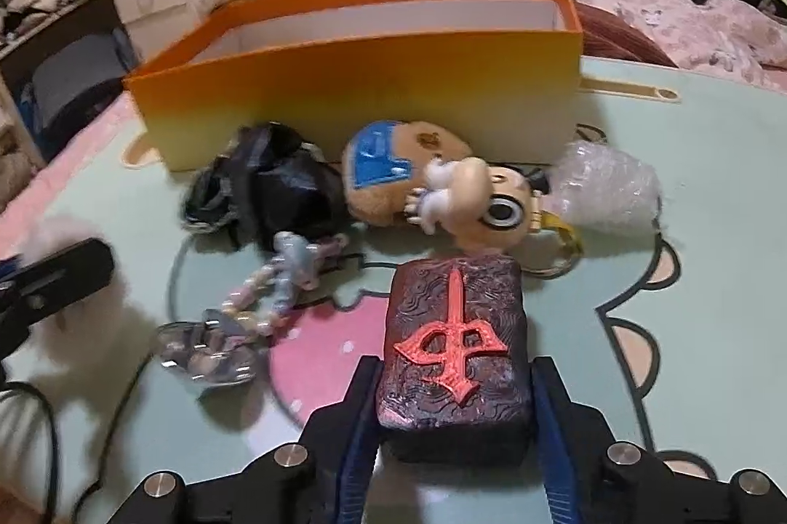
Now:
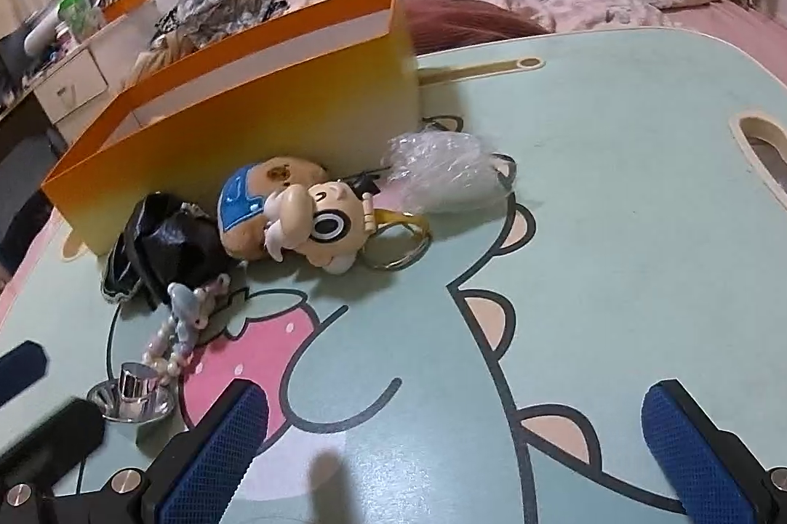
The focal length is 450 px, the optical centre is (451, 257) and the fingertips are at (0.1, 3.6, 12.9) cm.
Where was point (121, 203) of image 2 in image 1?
[213, 124]
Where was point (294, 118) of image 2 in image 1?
[441, 86]
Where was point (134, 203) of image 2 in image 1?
[234, 128]
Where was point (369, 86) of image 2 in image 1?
[531, 76]
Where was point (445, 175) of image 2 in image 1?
[616, 195]
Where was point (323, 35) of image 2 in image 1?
[477, 10]
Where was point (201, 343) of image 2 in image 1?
[300, 305]
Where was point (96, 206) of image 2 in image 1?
[182, 119]
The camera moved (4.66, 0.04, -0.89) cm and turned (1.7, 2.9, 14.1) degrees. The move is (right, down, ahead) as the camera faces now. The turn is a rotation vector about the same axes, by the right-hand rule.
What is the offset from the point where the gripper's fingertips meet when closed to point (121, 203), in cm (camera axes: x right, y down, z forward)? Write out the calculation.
Match in image 1: (213, 124)
Lens distortion: too large to triangulate
Depth ≈ 20.6 cm
Right of the camera ≈ -19.0 cm
Down from the camera ≈ -3.1 cm
Offset = (right, down, depth) - fingertips = (-19.0, -3.1, 20.6) - (0.1, 3.6, 12.9) = (-19.1, -6.7, 7.7) cm
Is that point where the fingertips would close? no
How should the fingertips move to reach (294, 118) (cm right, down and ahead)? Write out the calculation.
Match in image 1: (441, 86)
Lens distortion: too large to triangulate
Depth ≈ 18.8 cm
Right of the camera ≈ -7.1 cm
Down from the camera ≈ -6.3 cm
Offset = (right, down, depth) - fingertips = (-7.1, -6.3, 18.8) - (0.1, 3.6, 12.9) = (-7.2, -9.9, 5.9) cm
Is that point where the fingertips would close? no
